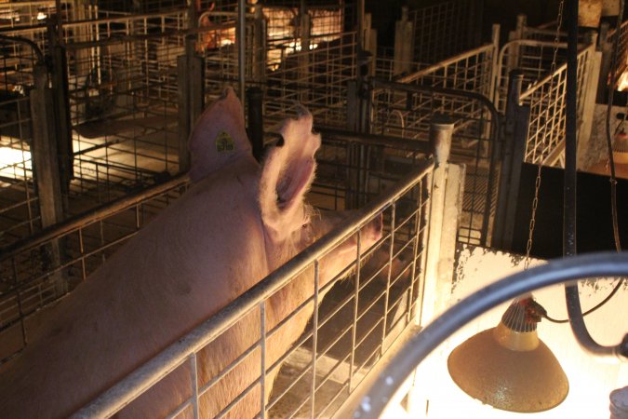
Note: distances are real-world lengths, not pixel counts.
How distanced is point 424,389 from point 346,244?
3.04 ft

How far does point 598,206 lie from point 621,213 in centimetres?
10

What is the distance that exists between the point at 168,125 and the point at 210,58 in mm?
1021

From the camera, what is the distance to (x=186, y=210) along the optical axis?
169 cm

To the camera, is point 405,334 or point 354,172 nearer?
point 405,334

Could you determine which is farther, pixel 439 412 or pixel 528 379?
pixel 439 412

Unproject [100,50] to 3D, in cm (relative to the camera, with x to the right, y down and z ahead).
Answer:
(-227, -169, 745)

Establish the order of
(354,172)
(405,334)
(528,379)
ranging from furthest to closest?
(354,172) → (405,334) → (528,379)

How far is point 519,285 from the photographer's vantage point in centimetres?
66

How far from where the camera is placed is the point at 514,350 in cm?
162

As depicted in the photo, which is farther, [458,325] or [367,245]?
[367,245]

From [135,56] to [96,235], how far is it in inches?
142

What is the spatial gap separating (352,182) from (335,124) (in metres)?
2.20

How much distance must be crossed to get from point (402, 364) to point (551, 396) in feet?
3.46

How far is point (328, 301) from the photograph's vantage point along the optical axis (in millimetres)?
3111

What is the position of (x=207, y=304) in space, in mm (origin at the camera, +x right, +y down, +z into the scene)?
(-239, 213, 1563)

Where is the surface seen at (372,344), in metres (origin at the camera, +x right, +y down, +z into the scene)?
(0.22, 0.51, 2.68)

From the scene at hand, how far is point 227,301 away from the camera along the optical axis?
161cm

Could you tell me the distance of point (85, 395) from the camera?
4.44 ft

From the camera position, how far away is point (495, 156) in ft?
11.0

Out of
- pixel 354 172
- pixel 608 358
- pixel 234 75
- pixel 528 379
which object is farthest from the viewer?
pixel 234 75

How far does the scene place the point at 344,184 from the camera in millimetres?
4363

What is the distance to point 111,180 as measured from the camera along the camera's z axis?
5.55m
